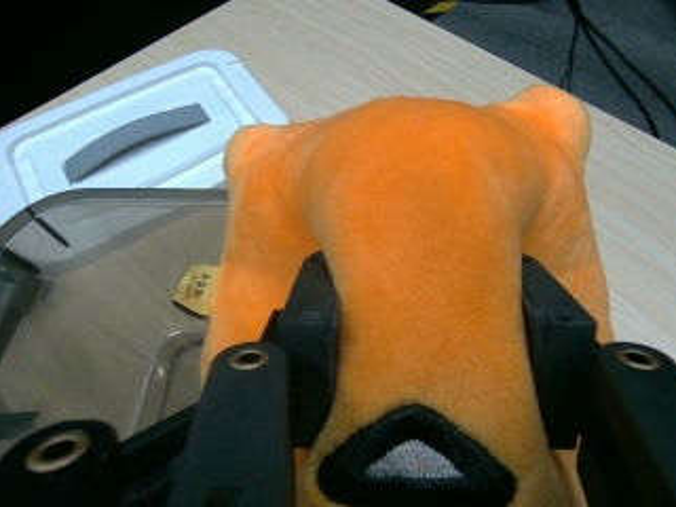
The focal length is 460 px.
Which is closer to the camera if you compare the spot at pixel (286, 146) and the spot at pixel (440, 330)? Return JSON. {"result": "spot at pixel (440, 330)"}
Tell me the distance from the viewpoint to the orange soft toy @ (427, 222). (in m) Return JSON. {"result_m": 0.080}
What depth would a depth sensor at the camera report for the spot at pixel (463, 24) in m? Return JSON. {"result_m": 1.494}
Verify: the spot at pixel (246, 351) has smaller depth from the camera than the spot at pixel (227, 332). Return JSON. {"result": true}
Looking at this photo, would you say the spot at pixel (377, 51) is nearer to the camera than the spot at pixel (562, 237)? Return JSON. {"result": false}
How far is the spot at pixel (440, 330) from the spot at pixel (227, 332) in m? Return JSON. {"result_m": 0.061}
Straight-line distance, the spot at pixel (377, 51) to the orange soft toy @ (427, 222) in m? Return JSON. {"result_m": 0.431}
